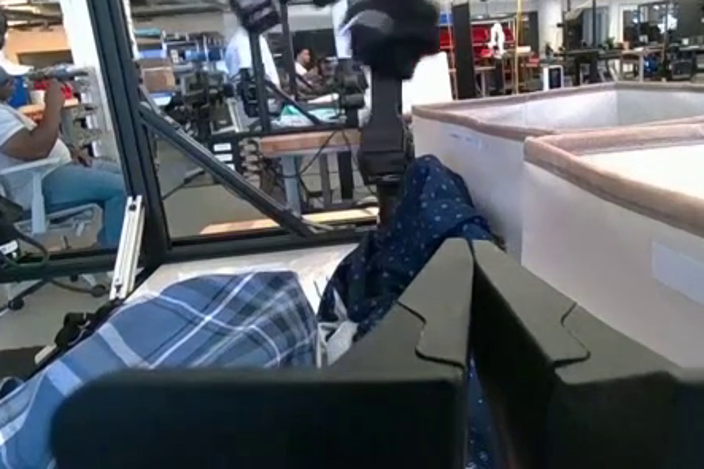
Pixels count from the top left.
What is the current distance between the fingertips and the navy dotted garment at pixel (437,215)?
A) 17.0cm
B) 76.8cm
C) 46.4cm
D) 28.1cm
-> D
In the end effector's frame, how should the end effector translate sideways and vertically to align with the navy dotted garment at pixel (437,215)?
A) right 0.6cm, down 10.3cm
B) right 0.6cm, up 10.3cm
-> A
